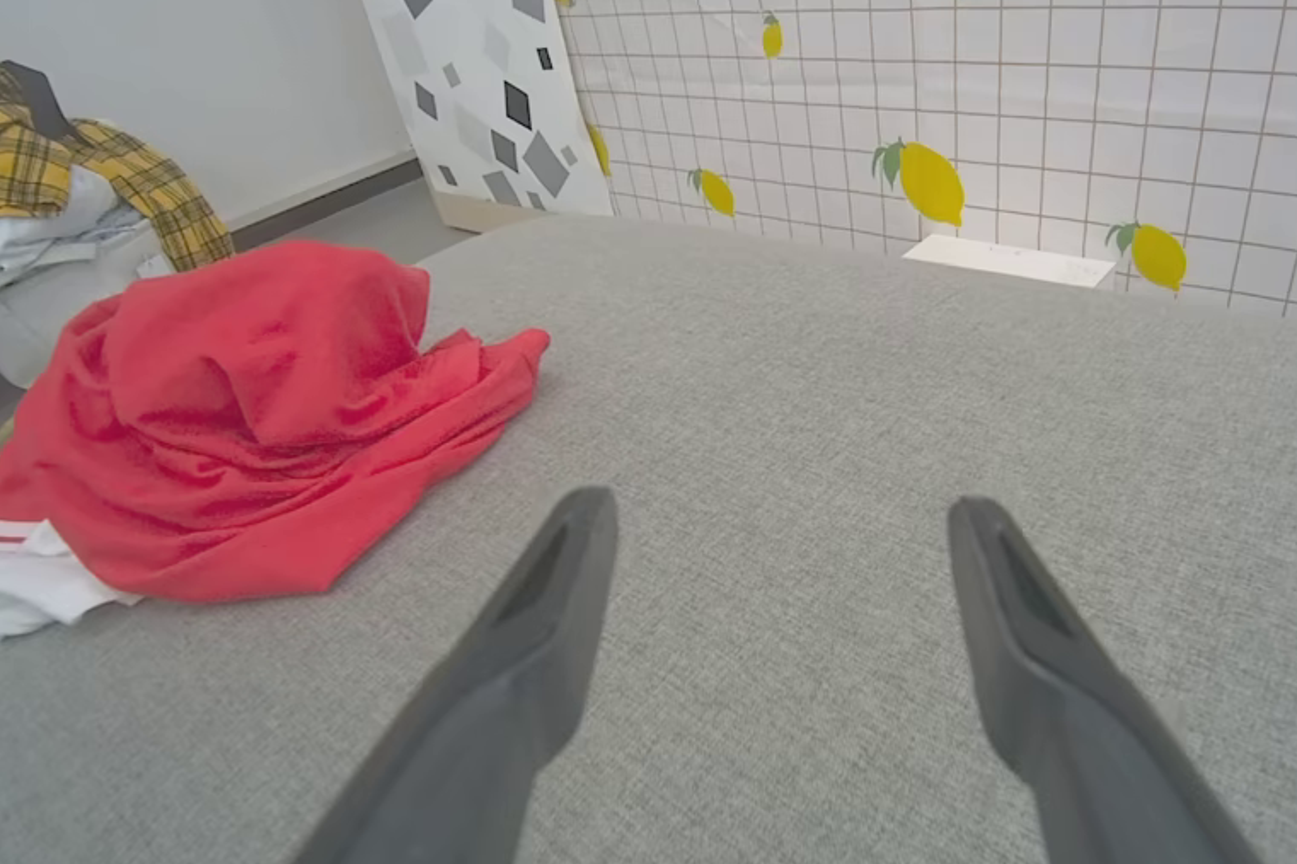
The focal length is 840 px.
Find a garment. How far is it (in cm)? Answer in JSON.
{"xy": [239, 426], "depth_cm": 29.7}
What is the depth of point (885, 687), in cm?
20.9
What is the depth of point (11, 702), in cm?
26.4
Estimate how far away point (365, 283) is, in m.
0.312
